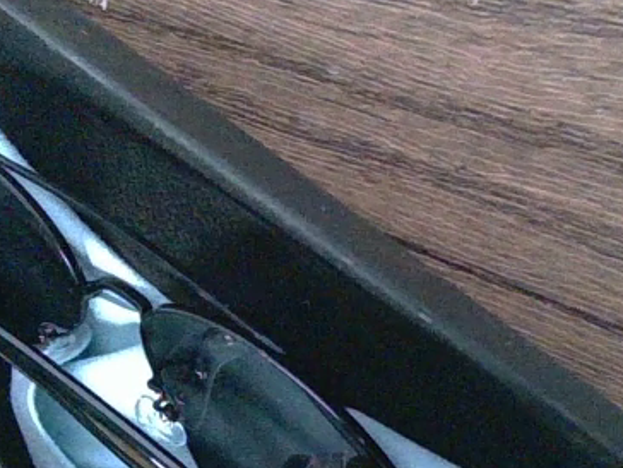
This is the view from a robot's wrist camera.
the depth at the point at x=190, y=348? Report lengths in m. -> 0.120 m
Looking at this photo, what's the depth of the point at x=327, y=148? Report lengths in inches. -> 4.1 in
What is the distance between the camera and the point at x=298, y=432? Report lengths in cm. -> 11.1 cm
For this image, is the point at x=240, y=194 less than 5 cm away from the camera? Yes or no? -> no
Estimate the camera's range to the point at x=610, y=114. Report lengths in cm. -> 8.3 cm
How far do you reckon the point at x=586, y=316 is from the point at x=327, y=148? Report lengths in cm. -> 4.5 cm
